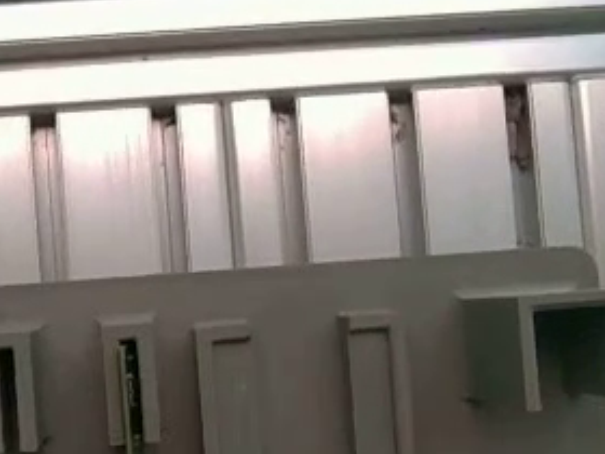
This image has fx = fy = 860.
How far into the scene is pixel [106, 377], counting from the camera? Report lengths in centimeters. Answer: 24.7 cm
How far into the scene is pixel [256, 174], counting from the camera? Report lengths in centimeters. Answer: 28.7 cm
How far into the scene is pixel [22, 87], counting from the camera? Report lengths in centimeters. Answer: 27.4 cm
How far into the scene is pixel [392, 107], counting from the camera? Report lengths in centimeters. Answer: 30.6 cm
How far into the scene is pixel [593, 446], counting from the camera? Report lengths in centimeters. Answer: 29.4 cm
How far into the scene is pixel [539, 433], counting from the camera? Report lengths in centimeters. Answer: 29.0 cm
